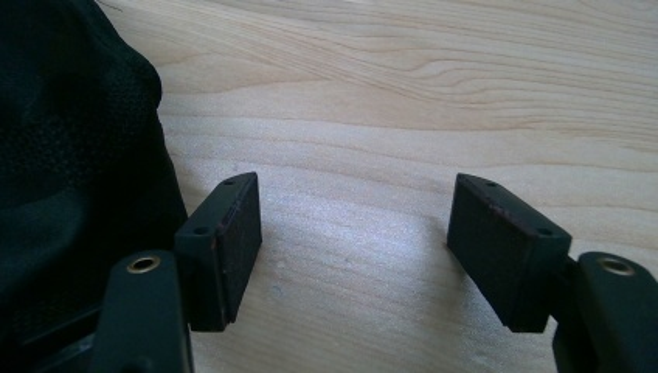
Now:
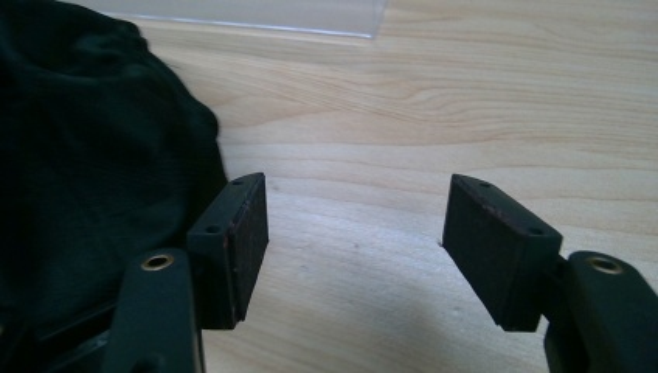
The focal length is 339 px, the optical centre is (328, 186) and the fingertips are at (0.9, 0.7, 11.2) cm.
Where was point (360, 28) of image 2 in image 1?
out of view
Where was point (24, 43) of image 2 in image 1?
out of view
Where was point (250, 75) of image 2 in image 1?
[215, 28]
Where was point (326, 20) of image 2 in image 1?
out of view
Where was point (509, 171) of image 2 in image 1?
[541, 169]
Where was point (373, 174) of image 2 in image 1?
[370, 165]
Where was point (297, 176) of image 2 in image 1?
[270, 162]
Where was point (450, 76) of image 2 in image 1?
[467, 48]
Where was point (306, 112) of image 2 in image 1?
[286, 80]
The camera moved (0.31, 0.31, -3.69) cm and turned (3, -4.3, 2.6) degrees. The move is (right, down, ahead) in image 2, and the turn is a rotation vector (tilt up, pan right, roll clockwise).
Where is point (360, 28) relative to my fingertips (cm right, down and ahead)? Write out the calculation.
Same point in image 1: out of view, so can't triangulate
Depth by eye ≈ 20.3 cm
Right of the camera = (x - centre x) × depth / focal length = (360 - 328) × 20.3 / 339 = 1.9 cm
Down from the camera = (y - centre y) × depth / focal length = (28 - 186) × 20.3 / 339 = -9.5 cm
From the fingertips = (right, down, depth) - fingertips = (1.9, -9.5, 20.3) - (0.9, 0.7, 11.2) = (1.0, -10.2, 9.1) cm
Between the fingers? no
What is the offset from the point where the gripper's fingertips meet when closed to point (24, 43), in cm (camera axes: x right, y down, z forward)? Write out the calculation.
Same point in image 1: out of view, so can't triangulate
Depth by eye ≈ 14.0 cm
Right of the camera ≈ -12.7 cm
Down from the camera ≈ -6.0 cm
From the fingertips = (right, down, depth) - fingertips = (-12.7, -6.0, 14.0) - (0.9, 0.7, 11.2) = (-13.6, -6.7, 2.8) cm
Between the fingers? no
